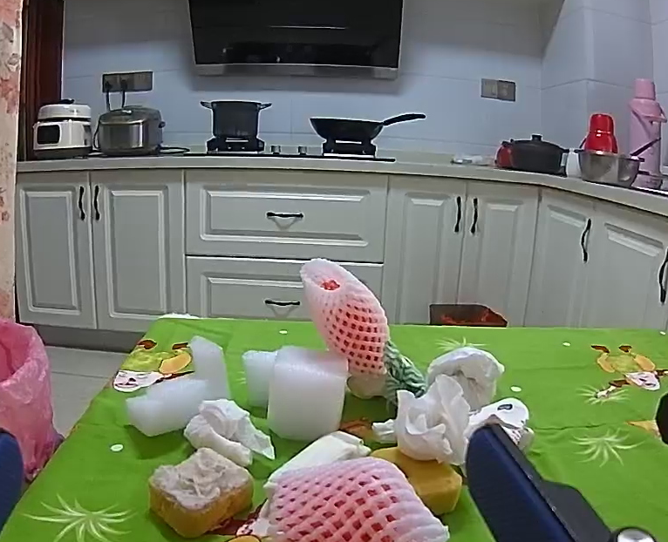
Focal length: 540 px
Of pixel [596, 221] and pixel [162, 235], nearest the camera position is pixel [596, 221].
From pixel [253, 181] to pixel [507, 363] it is 1.45 metres.
In this photo, of pixel [253, 181] and pixel [257, 53], the more distant one is pixel [257, 53].
Pixel [466, 169] is more remote from the camera than pixel [507, 363] by 1.26 metres.
